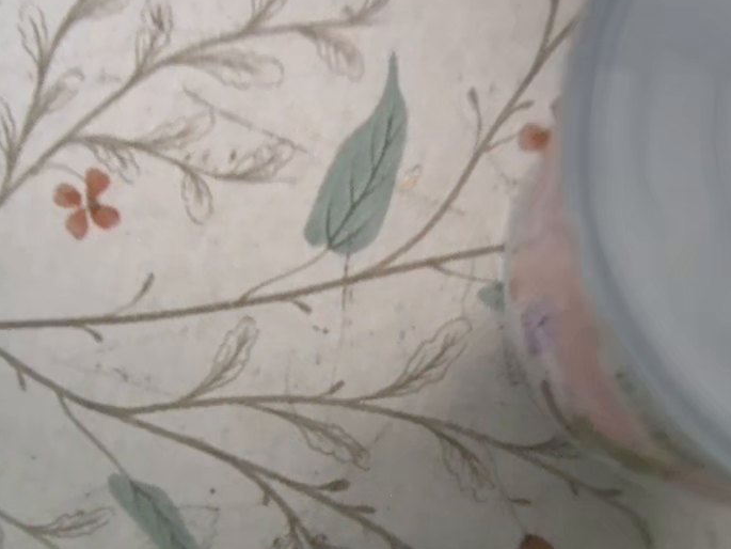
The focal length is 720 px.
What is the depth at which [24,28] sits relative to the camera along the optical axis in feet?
0.487

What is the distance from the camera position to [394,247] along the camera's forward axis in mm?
133

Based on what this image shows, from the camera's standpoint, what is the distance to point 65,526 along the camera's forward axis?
128 millimetres

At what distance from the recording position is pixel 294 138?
0.139 metres

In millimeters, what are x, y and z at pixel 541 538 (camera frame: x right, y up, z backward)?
(31, -43, -119)

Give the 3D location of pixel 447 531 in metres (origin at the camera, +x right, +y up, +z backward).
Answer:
(0.015, -0.042, -0.121)

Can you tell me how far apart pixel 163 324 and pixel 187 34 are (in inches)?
2.01

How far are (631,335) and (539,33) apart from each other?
0.085m

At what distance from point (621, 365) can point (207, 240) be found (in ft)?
0.286

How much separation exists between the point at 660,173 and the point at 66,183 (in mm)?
110

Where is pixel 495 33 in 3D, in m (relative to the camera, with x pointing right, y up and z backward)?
(0.024, 0.040, -0.140)

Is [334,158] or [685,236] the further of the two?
[334,158]

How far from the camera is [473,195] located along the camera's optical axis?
0.134 m

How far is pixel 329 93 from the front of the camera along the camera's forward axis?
140 mm

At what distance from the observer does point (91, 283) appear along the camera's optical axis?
0.449 feet

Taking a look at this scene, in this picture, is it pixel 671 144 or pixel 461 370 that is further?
pixel 461 370

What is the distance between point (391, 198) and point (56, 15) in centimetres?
7.2

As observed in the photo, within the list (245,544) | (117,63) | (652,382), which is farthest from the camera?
(117,63)

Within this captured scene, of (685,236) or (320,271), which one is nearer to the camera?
(685,236)

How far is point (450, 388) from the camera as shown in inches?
4.98

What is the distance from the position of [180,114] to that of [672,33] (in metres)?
0.094

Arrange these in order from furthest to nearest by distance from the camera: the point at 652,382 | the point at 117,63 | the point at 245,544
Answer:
1. the point at 117,63
2. the point at 245,544
3. the point at 652,382

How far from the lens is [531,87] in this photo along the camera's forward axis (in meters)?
0.137
